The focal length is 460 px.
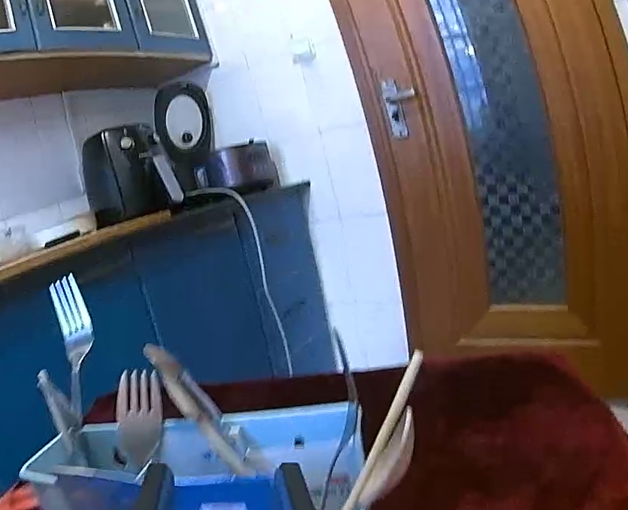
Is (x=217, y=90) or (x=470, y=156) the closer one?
(x=470, y=156)

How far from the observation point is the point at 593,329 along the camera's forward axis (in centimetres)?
121.8

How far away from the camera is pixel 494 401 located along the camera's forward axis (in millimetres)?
382

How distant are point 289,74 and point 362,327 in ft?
2.953

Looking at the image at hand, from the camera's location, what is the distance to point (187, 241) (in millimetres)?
1063

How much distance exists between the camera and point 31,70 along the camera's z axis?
1.012 metres

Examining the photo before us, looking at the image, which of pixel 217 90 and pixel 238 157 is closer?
pixel 238 157

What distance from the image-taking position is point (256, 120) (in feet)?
5.179

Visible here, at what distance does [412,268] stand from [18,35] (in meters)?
1.295

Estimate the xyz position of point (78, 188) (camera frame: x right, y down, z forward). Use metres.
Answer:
(-0.734, -0.244, 1.339)

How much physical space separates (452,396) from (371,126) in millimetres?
1113

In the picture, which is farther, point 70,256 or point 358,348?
point 358,348

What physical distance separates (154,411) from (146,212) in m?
1.027

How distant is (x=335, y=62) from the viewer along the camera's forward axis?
1400 millimetres

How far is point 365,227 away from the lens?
1.518 m

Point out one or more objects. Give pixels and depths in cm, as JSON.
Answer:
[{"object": "blanket", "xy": [520, 462], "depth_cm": 29.2}, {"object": "holder", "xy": [67, 450], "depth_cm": 23.6}]

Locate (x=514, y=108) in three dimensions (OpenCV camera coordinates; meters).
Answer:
(0.580, -0.439, 1.195)

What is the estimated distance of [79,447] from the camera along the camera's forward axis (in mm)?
241
